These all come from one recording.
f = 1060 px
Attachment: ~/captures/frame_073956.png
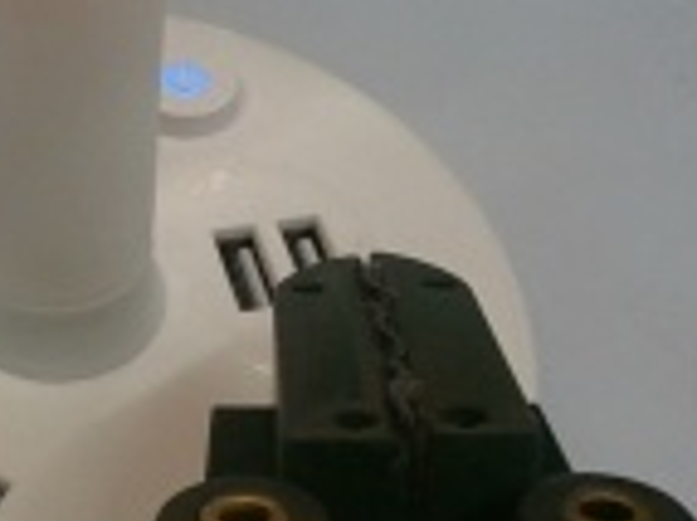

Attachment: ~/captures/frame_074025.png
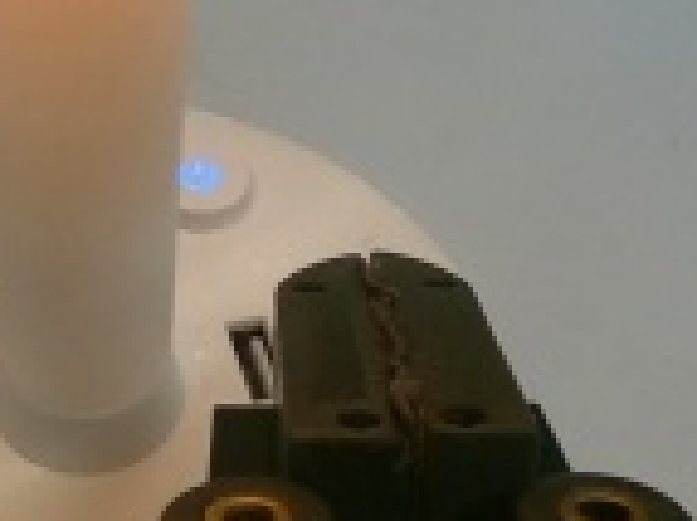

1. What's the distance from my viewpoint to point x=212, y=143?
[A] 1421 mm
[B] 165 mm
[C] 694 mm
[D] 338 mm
B
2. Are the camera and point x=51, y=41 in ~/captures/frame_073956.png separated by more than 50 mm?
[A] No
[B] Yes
B
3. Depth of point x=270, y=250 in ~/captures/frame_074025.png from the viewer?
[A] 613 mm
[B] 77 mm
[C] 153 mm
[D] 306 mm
C
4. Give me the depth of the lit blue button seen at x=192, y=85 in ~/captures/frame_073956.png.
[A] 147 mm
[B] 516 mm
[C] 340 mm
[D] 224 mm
A
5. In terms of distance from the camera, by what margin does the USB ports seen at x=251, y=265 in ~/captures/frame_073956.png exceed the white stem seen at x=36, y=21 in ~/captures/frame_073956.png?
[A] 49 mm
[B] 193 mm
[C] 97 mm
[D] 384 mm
A
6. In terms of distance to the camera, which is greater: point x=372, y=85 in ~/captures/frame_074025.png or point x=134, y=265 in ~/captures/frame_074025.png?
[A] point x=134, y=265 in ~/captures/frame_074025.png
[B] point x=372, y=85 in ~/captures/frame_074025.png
B
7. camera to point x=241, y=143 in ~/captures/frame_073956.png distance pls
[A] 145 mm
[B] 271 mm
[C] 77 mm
A
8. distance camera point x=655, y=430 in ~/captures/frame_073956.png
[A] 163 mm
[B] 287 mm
A
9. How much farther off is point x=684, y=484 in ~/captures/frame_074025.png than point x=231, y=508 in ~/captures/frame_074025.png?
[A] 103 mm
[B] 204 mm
A
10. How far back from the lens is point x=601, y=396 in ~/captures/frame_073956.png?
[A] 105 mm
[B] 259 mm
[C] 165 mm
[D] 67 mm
C
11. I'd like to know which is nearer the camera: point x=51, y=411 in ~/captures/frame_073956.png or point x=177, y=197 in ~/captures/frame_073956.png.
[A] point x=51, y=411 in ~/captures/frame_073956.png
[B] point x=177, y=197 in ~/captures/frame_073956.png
A
